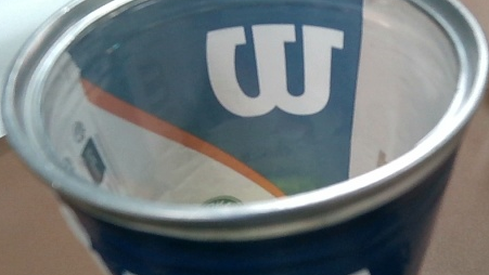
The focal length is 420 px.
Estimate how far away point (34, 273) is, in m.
0.270
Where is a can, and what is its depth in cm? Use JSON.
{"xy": [241, 121], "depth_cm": 14.3}
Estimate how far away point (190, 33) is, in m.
0.126
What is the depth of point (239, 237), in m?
0.062
